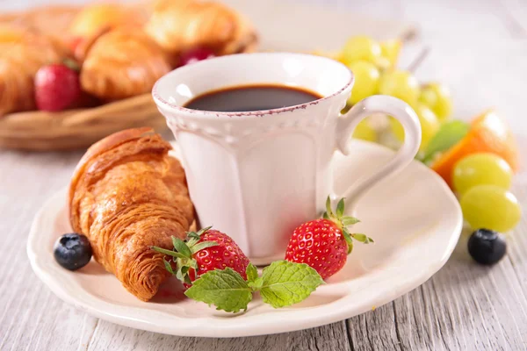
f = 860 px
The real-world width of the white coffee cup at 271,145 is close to 0.089 m.
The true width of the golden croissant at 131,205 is 0.054 m.
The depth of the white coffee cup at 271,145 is 0.360 m.
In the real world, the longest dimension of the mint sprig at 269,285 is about 0.053 m.
